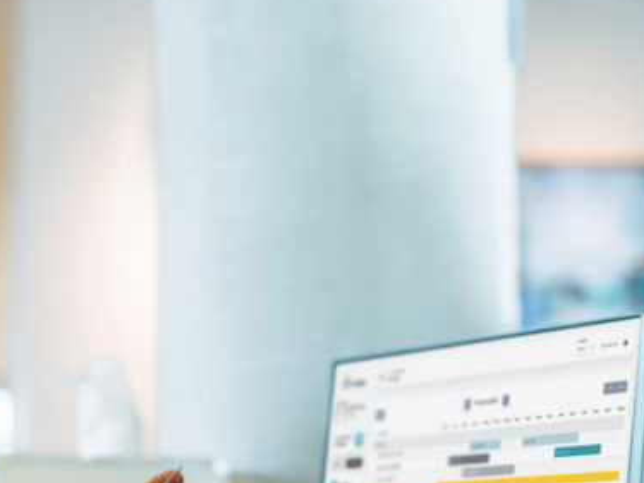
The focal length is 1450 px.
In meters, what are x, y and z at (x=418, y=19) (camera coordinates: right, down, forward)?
(0.13, -0.30, 1.99)

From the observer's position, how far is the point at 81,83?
4753mm

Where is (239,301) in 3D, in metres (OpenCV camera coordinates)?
(-0.11, 0.08, 1.90)

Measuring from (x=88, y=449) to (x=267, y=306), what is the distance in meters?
0.73

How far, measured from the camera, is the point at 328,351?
1.88 metres

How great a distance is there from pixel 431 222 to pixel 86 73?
3.01 m

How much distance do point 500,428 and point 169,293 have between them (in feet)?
2.24

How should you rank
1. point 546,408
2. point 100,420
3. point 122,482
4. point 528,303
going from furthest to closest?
point 528,303, point 100,420, point 122,482, point 546,408

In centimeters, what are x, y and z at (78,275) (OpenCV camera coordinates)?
(-79, 11, 469)

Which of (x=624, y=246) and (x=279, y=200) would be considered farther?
(x=624, y=246)

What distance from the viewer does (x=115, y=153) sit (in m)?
4.74

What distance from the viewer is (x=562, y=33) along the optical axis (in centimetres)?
490

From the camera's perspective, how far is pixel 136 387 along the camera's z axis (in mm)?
4662

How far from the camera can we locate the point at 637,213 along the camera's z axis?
4.73 m

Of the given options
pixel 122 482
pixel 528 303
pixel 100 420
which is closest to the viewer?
pixel 122 482

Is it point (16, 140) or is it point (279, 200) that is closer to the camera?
point (279, 200)

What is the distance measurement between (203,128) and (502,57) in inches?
17.3

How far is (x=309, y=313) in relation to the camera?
6.18 ft

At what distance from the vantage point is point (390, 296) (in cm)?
190

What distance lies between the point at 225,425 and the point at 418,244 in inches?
13.7

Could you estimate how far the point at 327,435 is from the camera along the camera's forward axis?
5.34ft

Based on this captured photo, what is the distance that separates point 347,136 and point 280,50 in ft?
0.49

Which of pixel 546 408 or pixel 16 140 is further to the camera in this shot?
pixel 16 140
